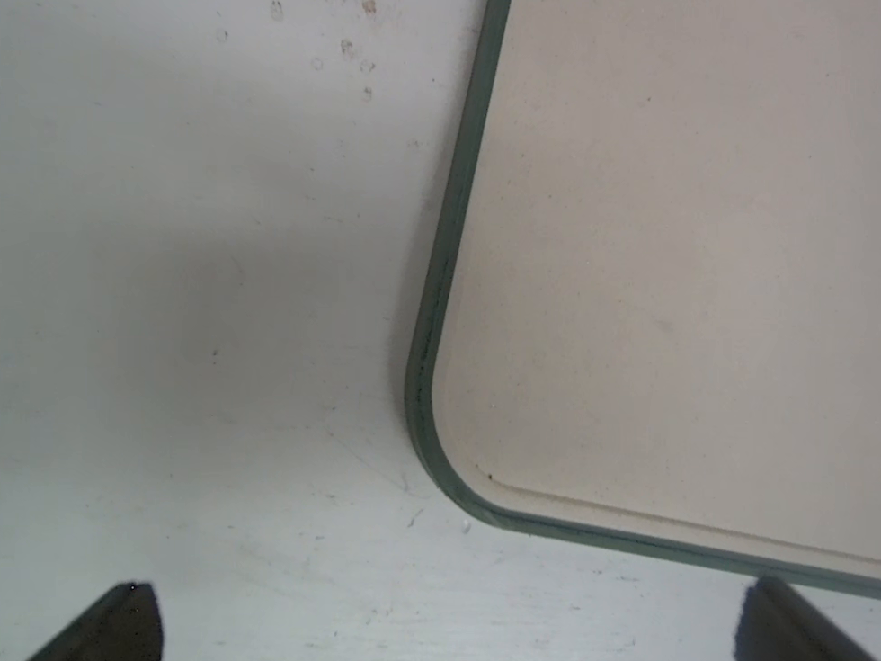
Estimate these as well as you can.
(1) Looking down the gripper's axis, how far ahead of the tips is the cutting board at (830, 316)?
Solution: Estimated 0.124 m.
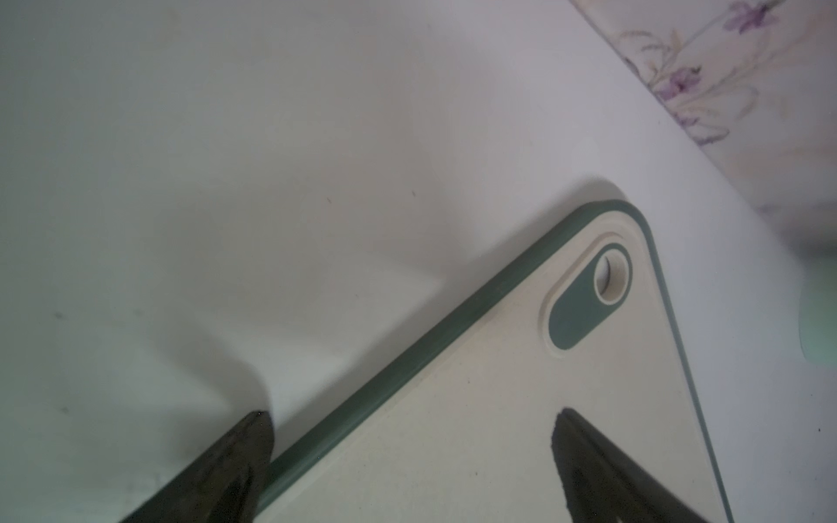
(2) Looking down the gripper's axis, how far ahead of the tips is the cutting board at (431, 447)?
Solution: Estimated 0.013 m.
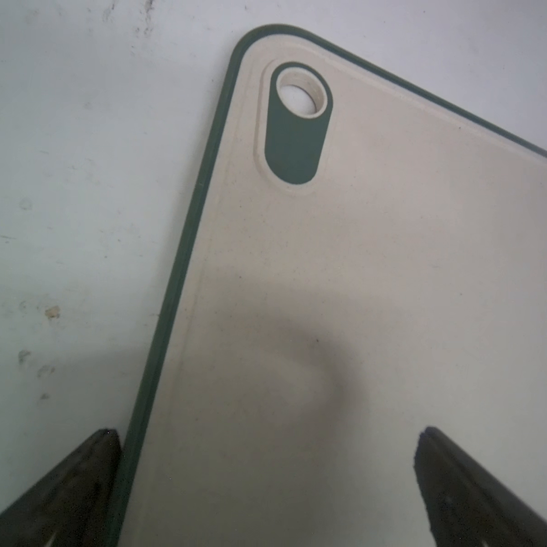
(3) Looking down the gripper's axis, how far ahead of the tips is the cutting board at (413, 276)?
Solution: Estimated 0.054 m.
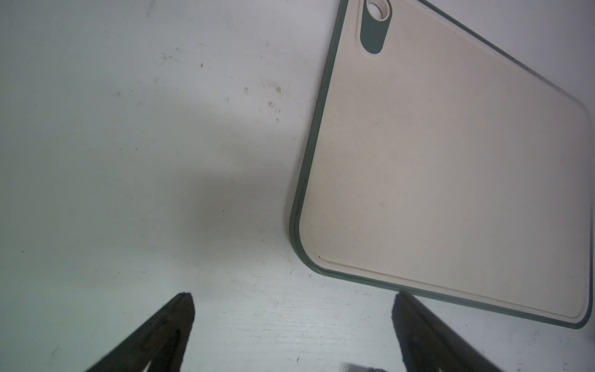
(4) Looking down the gripper's axis, how far ahead of the tips is the cutting board at (443, 202)?
Solution: Estimated 0.116 m.
